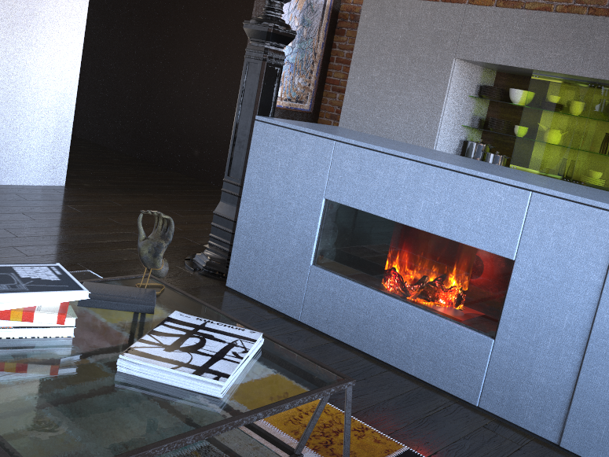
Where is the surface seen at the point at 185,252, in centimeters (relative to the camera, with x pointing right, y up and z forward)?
(-65, -13, 386)

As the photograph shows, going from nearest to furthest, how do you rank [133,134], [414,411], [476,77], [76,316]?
[76,316] < [414,411] < [476,77] < [133,134]

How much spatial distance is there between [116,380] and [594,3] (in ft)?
16.1

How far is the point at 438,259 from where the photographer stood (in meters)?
2.63

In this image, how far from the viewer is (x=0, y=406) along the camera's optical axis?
118 cm

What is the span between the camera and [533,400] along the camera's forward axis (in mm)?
2391

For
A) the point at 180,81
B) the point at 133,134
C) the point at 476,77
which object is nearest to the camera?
the point at 476,77

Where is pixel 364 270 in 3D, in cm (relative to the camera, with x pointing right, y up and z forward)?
(25, -17, 286)

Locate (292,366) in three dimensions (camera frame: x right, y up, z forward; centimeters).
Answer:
(-3, -31, 157)

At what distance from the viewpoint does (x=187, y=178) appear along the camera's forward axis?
20.7 feet

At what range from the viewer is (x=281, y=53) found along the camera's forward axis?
3468 mm

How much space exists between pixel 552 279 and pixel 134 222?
2727 mm

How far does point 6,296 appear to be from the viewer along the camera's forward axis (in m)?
1.42

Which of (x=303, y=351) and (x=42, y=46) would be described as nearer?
(x=303, y=351)

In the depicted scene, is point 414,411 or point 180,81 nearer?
point 414,411

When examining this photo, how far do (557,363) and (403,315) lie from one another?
62cm

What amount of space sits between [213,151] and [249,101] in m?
2.76

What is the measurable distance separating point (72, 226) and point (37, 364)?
8.97ft

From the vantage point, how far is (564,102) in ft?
16.0

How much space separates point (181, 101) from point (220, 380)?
5.38m

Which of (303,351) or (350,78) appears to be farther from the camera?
(350,78)

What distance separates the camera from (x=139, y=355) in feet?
4.60

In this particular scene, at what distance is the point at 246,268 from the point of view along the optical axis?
3272mm
